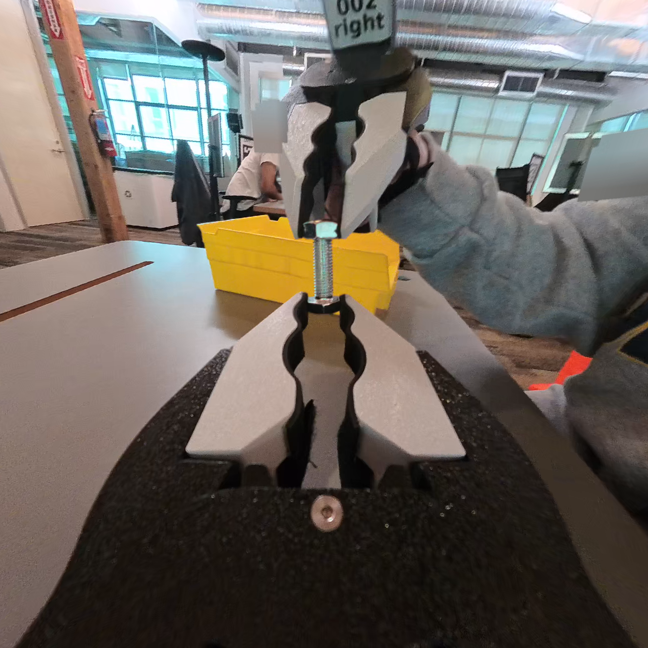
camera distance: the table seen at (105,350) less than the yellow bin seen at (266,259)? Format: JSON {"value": true}
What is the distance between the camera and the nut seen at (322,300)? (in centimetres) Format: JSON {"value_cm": 13.3}
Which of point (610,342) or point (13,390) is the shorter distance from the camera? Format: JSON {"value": "point (13,390)"}
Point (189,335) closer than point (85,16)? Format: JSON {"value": true}
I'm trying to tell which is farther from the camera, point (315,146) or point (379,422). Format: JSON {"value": "point (315,146)"}
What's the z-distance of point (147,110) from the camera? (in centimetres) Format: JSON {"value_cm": 478.6}
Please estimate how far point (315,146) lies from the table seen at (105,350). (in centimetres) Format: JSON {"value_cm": 28.6}
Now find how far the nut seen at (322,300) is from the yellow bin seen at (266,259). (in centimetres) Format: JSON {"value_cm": 29.6}
